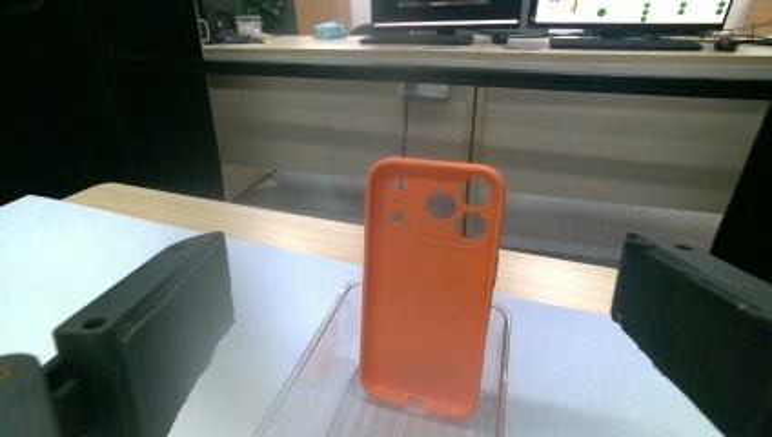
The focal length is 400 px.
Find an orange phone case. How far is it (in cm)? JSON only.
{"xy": [430, 252], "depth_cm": 22.8}
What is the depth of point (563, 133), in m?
1.319
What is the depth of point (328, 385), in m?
0.264
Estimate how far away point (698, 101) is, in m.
1.159
